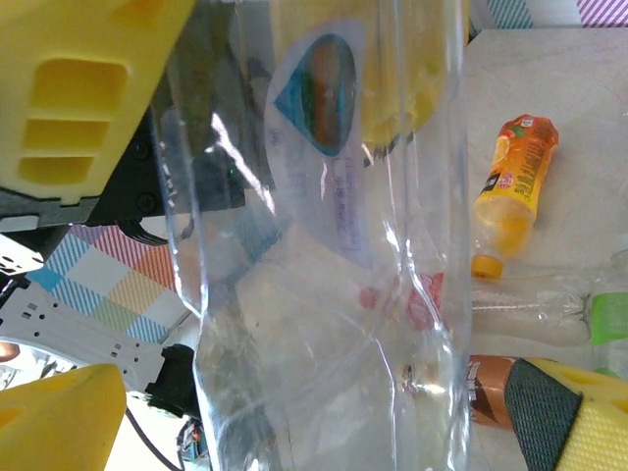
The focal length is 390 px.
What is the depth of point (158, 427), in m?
0.65
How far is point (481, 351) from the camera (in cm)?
38.5
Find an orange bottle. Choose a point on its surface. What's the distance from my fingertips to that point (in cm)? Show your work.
Where the fingertips would meet: pixel (315, 382), depth ≈ 9.3 cm
Orange bottle: pixel (515, 182), depth ≈ 40.8 cm
Ahead = object depth - fingertip depth = 40.8 - 9.3 = 31.5 cm
Right of the fingertips ≈ 21.8 cm
Down from the fingertips ≈ -9.3 cm
Total distance = √(ahead² + right² + down²) = √(31.5² + 21.8² + (-9.3)²) = 39.4 cm
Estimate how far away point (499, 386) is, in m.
0.30
